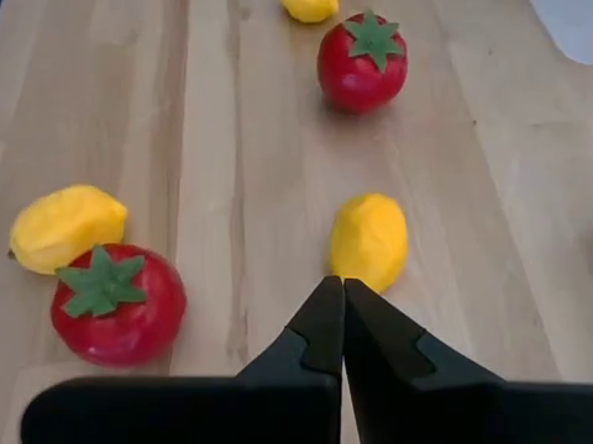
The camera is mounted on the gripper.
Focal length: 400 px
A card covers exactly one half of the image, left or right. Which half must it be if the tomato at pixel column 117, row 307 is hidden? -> Left
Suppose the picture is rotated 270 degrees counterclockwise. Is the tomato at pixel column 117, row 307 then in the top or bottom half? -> Top
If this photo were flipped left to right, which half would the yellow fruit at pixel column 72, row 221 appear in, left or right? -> Right
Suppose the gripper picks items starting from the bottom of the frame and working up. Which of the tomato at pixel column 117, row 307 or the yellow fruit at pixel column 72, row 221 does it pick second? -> The yellow fruit
